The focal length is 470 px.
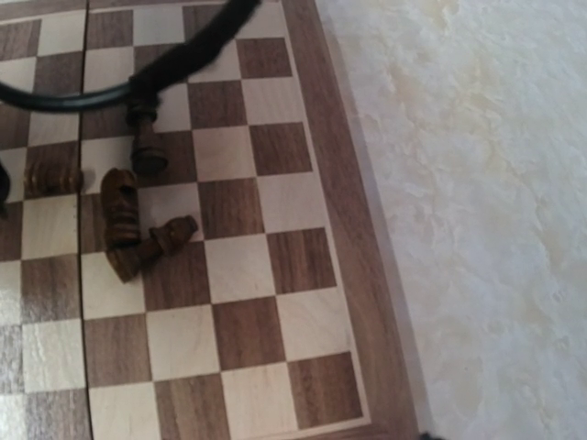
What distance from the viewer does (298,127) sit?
0.250m

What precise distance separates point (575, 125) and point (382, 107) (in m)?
0.158

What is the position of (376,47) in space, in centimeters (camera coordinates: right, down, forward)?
(6.1, -12.1, 31.2)

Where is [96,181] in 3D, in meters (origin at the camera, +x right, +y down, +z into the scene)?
(-0.095, -0.019, 0.221)

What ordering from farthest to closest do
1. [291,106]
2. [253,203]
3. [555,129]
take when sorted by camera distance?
[555,129] > [291,106] > [253,203]

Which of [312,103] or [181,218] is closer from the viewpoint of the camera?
[181,218]

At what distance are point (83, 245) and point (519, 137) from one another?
0.924 feet

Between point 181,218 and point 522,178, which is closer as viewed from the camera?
point 181,218

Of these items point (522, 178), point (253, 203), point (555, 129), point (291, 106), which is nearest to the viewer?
point (253, 203)

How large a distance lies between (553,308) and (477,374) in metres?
0.068

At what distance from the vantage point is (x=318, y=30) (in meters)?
0.279

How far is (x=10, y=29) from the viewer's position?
0.816ft

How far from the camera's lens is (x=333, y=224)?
23.2cm

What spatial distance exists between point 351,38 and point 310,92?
0.081 m

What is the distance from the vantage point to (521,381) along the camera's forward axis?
24.0 centimetres

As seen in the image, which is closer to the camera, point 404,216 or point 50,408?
point 50,408

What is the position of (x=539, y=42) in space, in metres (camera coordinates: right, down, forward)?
(0.206, -0.146, 0.344)

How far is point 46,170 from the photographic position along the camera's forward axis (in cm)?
20.7

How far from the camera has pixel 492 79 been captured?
1.045ft

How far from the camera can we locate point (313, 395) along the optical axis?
0.658 feet

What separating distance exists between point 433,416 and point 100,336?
170 millimetres

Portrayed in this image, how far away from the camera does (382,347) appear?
0.697 feet

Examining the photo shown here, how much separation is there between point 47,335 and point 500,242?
0.252m
